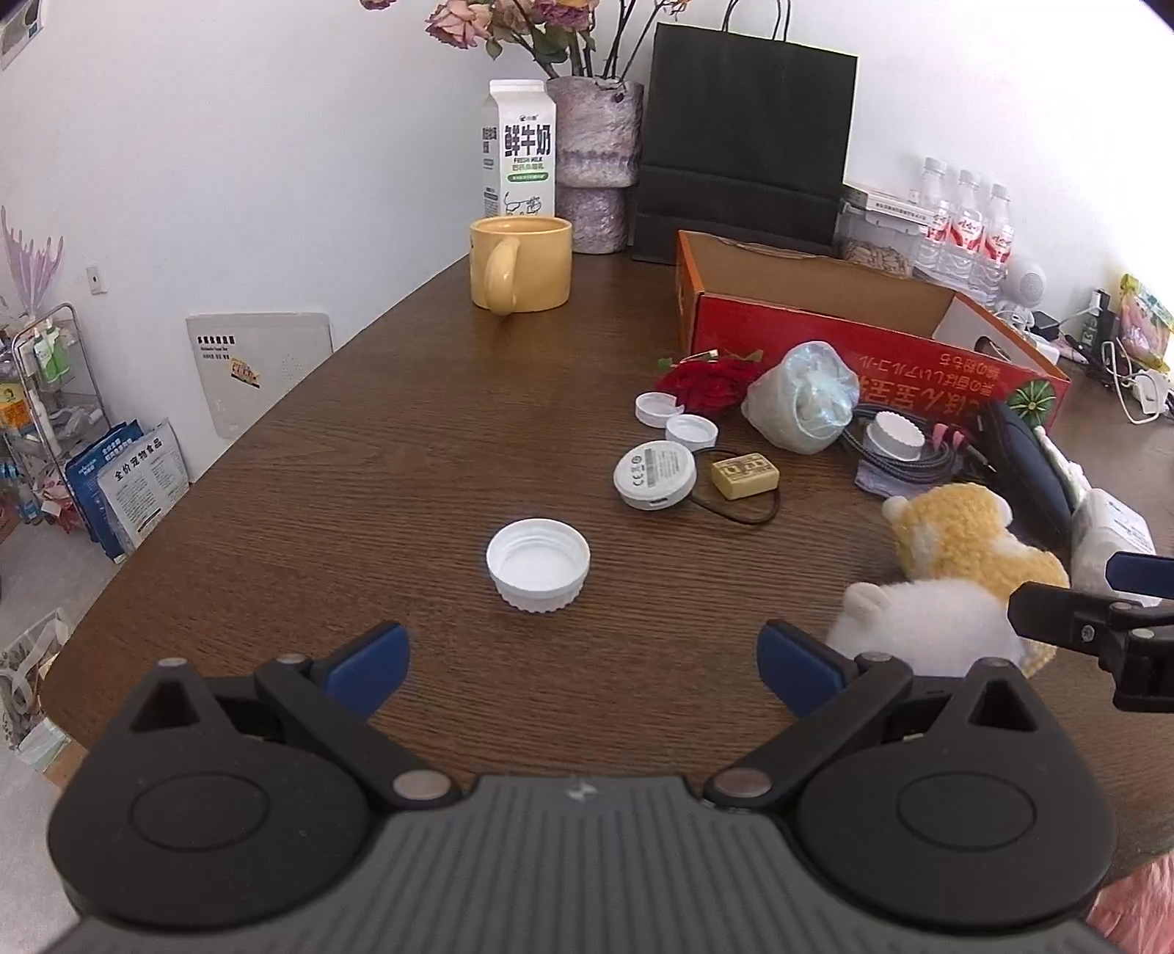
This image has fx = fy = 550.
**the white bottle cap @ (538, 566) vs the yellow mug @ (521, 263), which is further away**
the yellow mug

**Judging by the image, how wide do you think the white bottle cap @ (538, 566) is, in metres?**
0.04 metres

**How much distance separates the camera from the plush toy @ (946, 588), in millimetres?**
168 millimetres

